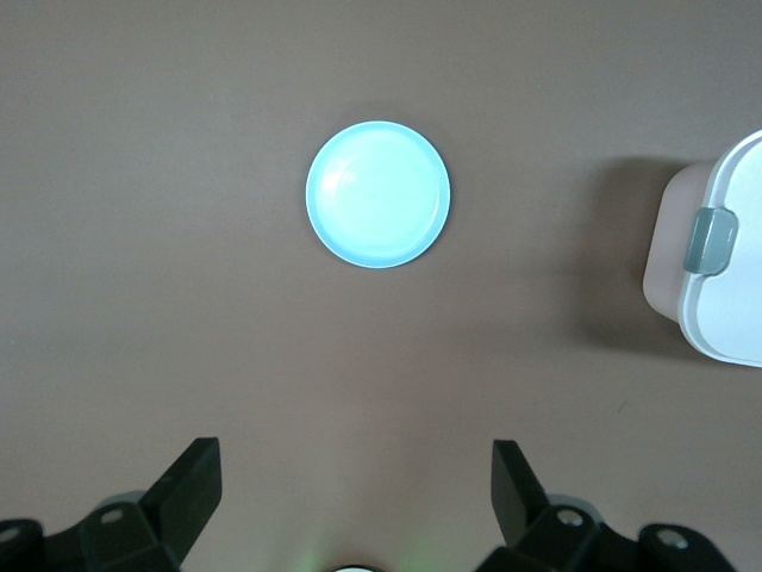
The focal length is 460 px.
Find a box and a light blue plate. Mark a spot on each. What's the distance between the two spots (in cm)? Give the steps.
Box: pixel (722, 267), depth: about 45.2 cm
Light blue plate: pixel (378, 194), depth: about 60.0 cm
Gap across the image: about 35.7 cm
Depth gap = 60.0 - 45.2 = 14.8 cm
Straight-line distance = sqrt(gap across the image^2 + depth gap^2) = sqrt(35.7^2 + 14.8^2) = 38.6 cm
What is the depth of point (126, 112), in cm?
60.4
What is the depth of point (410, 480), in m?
0.681
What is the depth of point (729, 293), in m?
0.458
